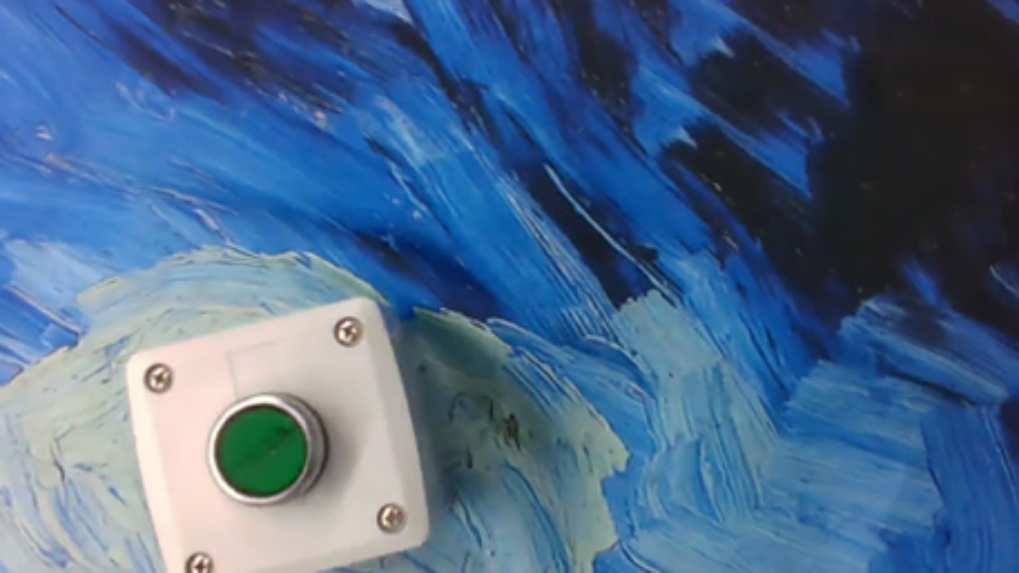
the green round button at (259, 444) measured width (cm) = 2.3
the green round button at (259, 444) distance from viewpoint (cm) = 24.9
